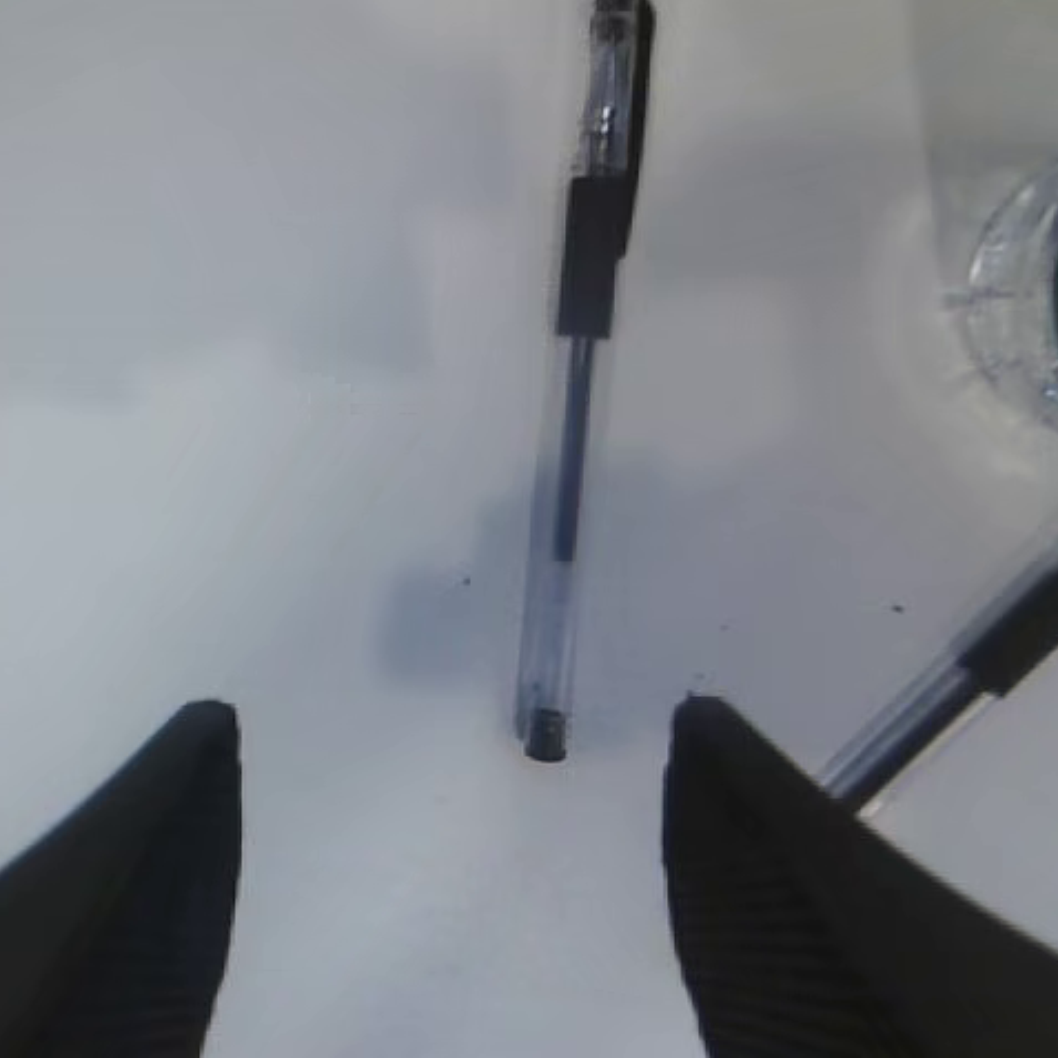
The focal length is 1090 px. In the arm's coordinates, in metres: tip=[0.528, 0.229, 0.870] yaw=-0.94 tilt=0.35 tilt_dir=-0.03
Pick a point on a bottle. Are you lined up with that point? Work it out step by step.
Bottle: at (1052, 302)
Where the gripper would land: (345, 609)
Gap right in the picture ≈ 0.126 m
Gap up in the picture ≈ 0.059 m
Picture right, in the arm's axes = (cos(yaw), sin(yaw)) = (cos(-0.94), sin(-0.94)) = (0.590, -0.808)
Picture up, in the arm's axes = (-sin(yaw), cos(yaw)) = (0.808, 0.590)
Move = gap right × picture right + gap up × picture up = 0.126 × (0.590, -0.808) + 0.059 × (0.808, 0.590) = (0.122, -0.067) m
Target = tip + move = (0.528, 0.229) + (0.122, -0.067) = (0.650, 0.162) m
Length of the move = √(0.122² + (-0.067)²) = 0.139 m
Lined up (within 0.02 m)? 0.139 ≥ 0.02, so no
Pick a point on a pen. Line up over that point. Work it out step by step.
Pen: at (1039, 619)
Where the gripper would land: (345, 609)
Gap right in the picture ≈ 0.146 m
Gap up in the picture ≈ -0.005 m
Picture right, in the arm's axes = (cos(yaw), sin(yaw)) = (cos(-0.94), sin(-0.94)) = (0.590, -0.808)
Picture up, in the arm's axes = (-sin(yaw), cos(yaw)) = (0.808, 0.590)
Move = gap right × picture right + gap up × picture up = 0.146 × (0.590, -0.808) + (-0.005) × (0.808, 0.590) = (0.082, -0.121) m
Target = tip + move = (0.528, 0.229) + (0.082, -0.121) = (0.610, 0.108) m
Length of the move = √(0.082² + (-0.121)²) = 0.146 m
Lined up to begin with (within 0.02 m)? 0.146 ≥ 0.02, so no
